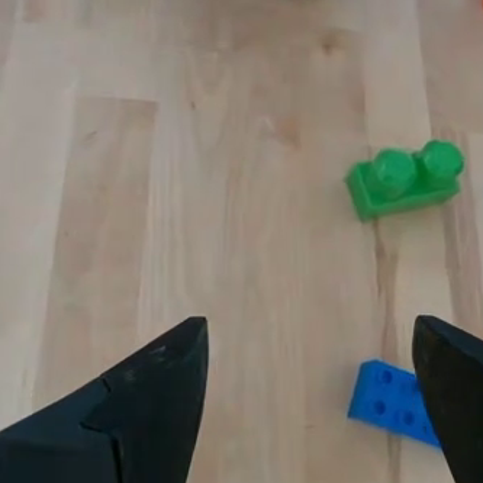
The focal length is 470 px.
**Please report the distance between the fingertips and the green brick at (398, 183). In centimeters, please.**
About 18.6 cm from the green brick at (398, 183).

